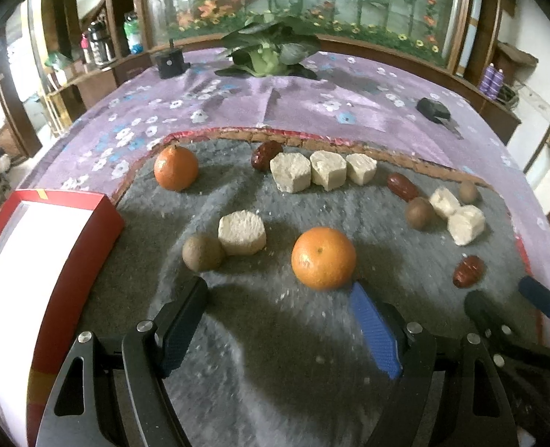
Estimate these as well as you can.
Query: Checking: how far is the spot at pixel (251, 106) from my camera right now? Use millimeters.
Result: Around 254 mm.
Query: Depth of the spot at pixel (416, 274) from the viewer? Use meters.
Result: Looks like 0.125 m.
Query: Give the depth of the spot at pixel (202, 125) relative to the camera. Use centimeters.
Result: That's 22.7 cm.
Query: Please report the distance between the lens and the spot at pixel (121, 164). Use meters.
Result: The camera is 0.196 m from the spot at pixel (121, 164).
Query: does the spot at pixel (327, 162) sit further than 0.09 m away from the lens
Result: yes
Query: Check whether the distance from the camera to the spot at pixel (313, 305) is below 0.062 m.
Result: no
